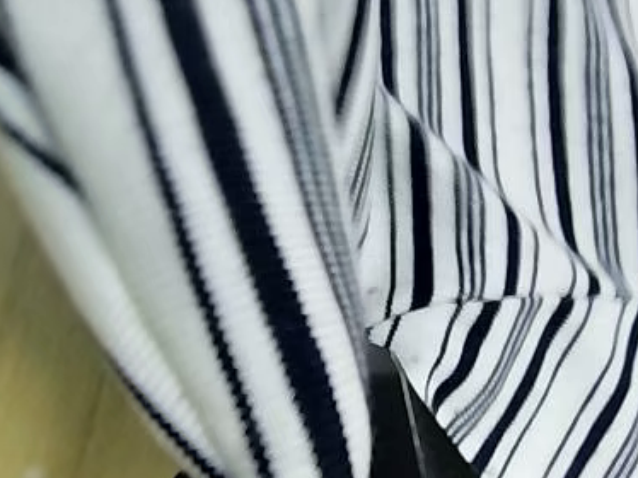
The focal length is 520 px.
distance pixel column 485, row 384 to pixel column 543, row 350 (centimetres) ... 1.7
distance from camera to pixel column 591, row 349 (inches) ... 4.8
